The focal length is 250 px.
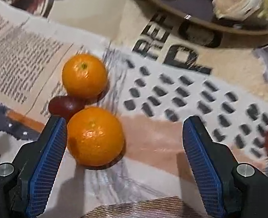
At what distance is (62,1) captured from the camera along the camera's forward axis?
0.764 ft

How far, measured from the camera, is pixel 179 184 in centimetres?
15.5

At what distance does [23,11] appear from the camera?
0.234 meters

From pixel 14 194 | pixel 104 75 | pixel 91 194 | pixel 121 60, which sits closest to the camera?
pixel 14 194

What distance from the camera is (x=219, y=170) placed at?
8.5 cm

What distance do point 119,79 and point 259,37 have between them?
0.141 meters

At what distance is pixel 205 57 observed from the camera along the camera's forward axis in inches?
7.96

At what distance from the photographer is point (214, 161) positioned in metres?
0.090

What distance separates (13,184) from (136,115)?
0.369 ft

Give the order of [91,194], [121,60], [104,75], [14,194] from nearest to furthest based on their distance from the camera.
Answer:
[14,194] < [91,194] < [104,75] < [121,60]

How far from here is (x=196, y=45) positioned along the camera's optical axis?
0.210 m

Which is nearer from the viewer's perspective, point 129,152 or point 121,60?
point 129,152

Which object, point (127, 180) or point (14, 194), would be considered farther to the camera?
point (127, 180)

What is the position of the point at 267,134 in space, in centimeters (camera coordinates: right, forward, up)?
(10.2, 17.3, -2.4)

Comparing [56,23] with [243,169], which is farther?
[56,23]

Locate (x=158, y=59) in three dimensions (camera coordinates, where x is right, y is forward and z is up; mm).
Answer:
(21, 205, 41)

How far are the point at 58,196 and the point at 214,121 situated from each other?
0.119 metres

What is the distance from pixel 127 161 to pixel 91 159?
0.026 metres

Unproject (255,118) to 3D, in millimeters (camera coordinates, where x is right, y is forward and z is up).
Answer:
(95, 180, -11)

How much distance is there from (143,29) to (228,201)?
179 mm

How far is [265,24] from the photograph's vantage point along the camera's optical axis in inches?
7.51

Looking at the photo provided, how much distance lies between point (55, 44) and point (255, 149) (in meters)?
0.188

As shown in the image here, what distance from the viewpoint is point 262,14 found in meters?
0.178
